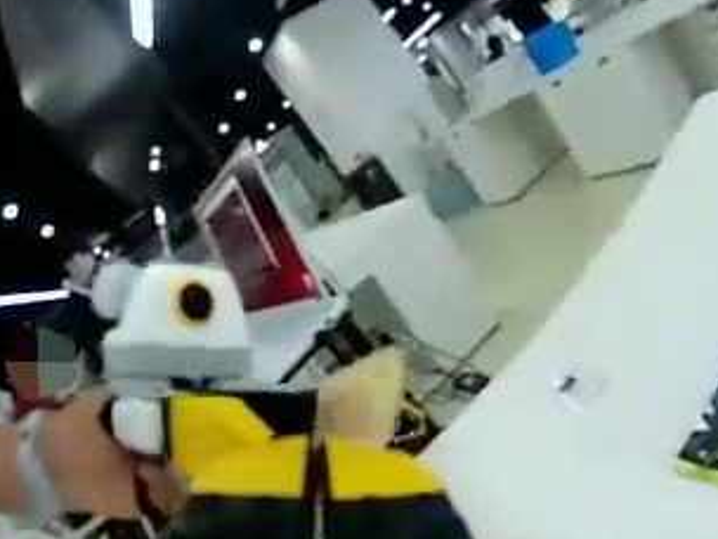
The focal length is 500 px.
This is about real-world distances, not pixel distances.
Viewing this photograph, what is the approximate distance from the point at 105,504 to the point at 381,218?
6.432 feet

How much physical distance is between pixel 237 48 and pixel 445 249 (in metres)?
3.482

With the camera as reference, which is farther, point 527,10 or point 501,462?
point 527,10

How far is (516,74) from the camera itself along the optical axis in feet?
9.773

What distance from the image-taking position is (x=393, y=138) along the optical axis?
4.433 metres

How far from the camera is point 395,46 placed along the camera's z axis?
4437 millimetres

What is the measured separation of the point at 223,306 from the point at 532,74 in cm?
305.5

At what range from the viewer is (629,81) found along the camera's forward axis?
2.175m

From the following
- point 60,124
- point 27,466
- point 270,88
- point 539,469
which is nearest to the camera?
point 27,466

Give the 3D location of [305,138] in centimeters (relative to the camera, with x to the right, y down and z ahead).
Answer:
(-55.4, -137.9, 506.0)

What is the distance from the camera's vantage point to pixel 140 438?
7.29 inches

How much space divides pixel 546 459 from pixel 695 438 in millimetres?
150

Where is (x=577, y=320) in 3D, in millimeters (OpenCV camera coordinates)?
(282, 70, 593)

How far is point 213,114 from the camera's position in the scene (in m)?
5.085

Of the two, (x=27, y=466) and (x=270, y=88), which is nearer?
(x=27, y=466)

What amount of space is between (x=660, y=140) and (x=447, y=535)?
9.184 ft

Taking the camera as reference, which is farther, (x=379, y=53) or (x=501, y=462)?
(x=379, y=53)

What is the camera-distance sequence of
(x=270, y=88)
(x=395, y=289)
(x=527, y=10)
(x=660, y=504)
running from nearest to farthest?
1. (x=660, y=504)
2. (x=395, y=289)
3. (x=527, y=10)
4. (x=270, y=88)

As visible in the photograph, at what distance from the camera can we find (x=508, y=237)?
10.216ft

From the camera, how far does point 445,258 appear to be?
2162 millimetres

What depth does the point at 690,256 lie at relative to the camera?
512 millimetres

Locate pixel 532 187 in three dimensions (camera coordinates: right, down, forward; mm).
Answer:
(1351, -608, 3633)

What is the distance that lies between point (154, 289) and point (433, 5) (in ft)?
17.394
